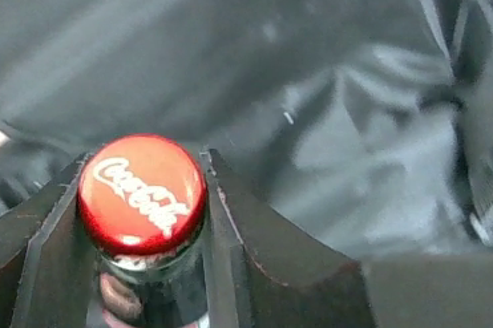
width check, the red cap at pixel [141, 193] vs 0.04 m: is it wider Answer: No
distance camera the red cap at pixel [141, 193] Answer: 109 mm
